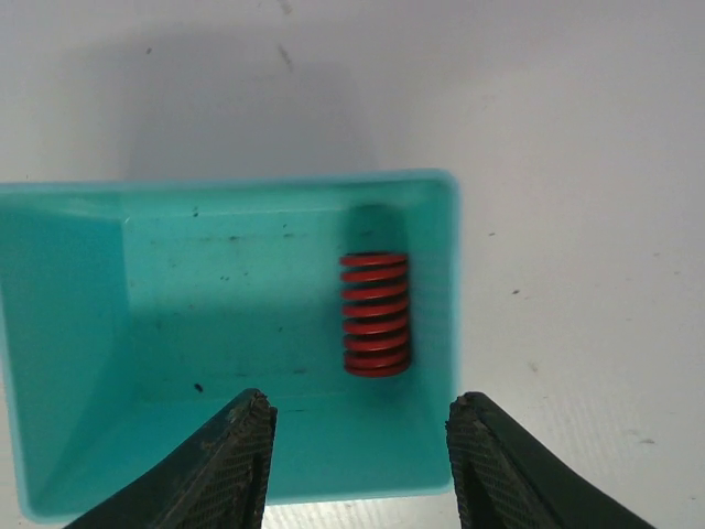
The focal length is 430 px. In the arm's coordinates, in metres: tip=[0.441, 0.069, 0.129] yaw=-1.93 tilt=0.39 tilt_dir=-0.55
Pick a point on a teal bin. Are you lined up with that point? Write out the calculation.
Teal bin: at (164, 298)
Going straight down, the gripper lands at: (339, 324)
Gap right in the picture ≈ -0.081 m
Gap up in the picture ≈ 0.011 m
Picture right, in the arm's axes = (cos(yaw), sin(yaw)) = (cos(-1.93), sin(-1.93)) = (-0.352, -0.936)
Picture up, in the arm's axes = (-sin(yaw), cos(yaw)) = (0.936, -0.352)
Move = gap right × picture right + gap up × picture up = -0.081 × (-0.352, -0.936) + 0.011 × (0.936, -0.352) = (0.039, 0.072) m
Goal = tip + move = (0.441, 0.069) + (0.039, 0.072) = (0.480, 0.141) m
Length of the move = √(0.039² + 0.072²) = 0.082 m
Lined up (within 0.02 m)? 0.082 ≥ 0.02, so no
